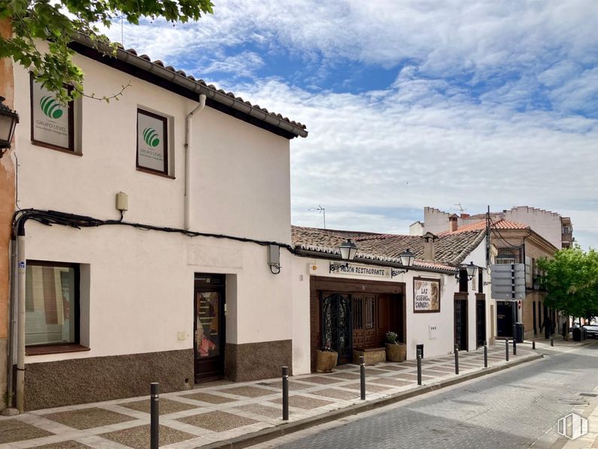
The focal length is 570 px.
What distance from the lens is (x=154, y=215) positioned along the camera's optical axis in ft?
34.4

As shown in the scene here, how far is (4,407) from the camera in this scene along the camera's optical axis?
792cm

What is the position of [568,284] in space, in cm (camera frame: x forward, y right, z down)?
(3586, 1701, 376)

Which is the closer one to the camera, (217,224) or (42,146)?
(42,146)

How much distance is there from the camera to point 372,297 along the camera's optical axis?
1820cm

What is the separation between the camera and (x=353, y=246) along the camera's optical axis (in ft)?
48.0

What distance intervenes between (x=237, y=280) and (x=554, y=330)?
3975 centimetres

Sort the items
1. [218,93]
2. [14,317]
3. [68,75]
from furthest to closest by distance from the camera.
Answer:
[218,93], [14,317], [68,75]

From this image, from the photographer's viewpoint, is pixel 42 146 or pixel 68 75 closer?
pixel 68 75

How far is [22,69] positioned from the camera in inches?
334

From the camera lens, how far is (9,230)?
812 centimetres

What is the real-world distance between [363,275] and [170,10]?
1195 cm

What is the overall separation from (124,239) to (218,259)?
247 centimetres

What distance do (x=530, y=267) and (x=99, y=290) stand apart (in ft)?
115

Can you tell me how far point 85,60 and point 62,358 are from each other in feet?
15.7

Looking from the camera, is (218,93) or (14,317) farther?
(218,93)

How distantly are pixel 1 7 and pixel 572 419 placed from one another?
10.5 m

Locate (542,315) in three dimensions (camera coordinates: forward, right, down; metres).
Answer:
(43.08, 18.49, 6.87)

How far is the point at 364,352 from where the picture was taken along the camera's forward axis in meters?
16.8

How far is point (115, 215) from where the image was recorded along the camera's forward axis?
9724 millimetres

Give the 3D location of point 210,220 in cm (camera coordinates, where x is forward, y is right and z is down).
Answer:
(1176, -183, -8)

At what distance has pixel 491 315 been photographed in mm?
28476

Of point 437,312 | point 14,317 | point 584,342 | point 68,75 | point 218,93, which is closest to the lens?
point 68,75
